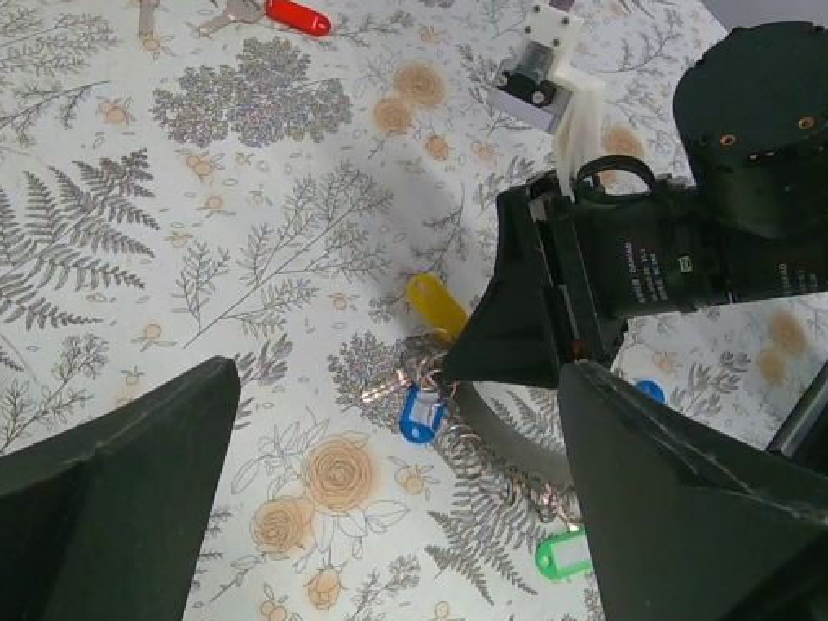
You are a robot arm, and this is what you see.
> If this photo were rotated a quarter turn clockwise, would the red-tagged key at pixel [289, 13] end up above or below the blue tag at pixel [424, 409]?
Above
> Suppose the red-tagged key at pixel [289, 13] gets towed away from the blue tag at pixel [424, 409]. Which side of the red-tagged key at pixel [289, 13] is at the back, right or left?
Right
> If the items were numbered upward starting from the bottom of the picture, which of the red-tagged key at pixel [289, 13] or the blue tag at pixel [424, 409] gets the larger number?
The red-tagged key
